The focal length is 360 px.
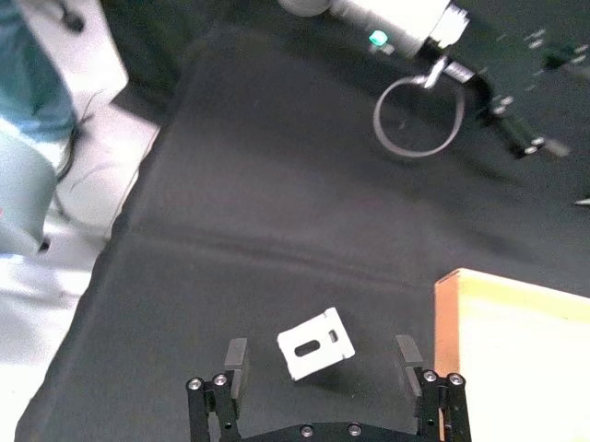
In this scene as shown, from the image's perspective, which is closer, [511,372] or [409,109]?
[511,372]

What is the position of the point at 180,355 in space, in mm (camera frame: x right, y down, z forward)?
(-84, 99, 265)

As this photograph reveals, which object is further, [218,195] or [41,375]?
[41,375]

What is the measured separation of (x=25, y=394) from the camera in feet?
1.74

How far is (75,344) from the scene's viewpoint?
0.843 feet

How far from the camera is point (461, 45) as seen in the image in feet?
0.93

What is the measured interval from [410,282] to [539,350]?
0.422 ft

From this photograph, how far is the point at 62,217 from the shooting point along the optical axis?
1.01m

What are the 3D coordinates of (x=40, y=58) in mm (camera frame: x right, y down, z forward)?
(-611, -393, 863)

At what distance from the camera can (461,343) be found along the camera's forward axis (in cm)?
26.9

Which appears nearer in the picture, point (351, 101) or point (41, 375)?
point (351, 101)

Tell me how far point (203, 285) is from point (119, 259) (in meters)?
0.07

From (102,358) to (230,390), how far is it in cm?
17.2

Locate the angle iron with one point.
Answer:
(315, 344)

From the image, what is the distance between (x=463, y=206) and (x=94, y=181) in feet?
3.44

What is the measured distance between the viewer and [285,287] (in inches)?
11.81

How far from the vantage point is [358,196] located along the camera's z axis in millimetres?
351

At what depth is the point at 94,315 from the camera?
26.7 centimetres
